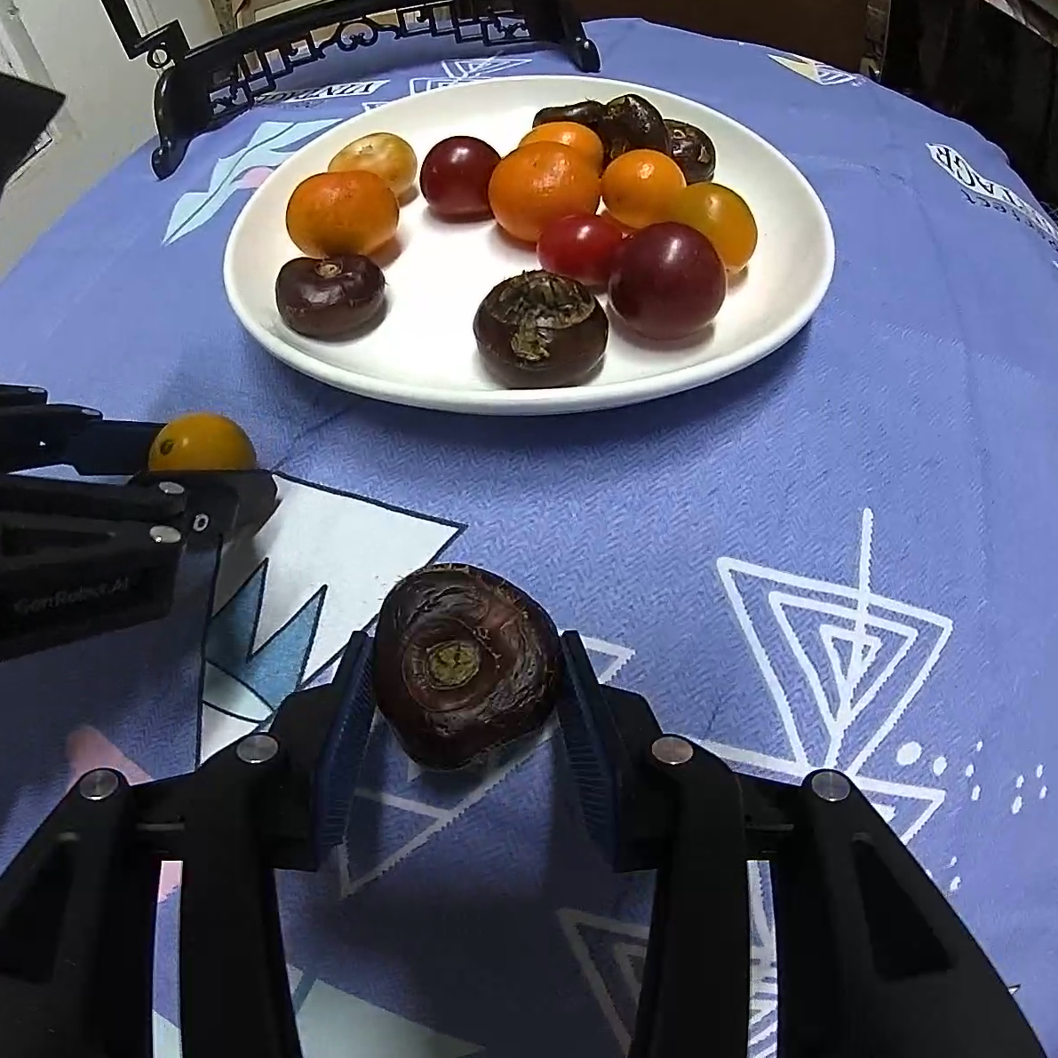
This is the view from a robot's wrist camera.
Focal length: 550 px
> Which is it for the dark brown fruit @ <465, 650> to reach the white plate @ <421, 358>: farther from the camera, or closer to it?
farther
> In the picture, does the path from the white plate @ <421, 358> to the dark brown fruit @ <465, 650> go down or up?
down
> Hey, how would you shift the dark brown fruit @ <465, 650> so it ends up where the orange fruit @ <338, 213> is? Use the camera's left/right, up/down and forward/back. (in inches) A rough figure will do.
2 left, then 6 up, then 3 forward
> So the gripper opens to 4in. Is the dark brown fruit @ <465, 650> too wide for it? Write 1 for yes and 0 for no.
0
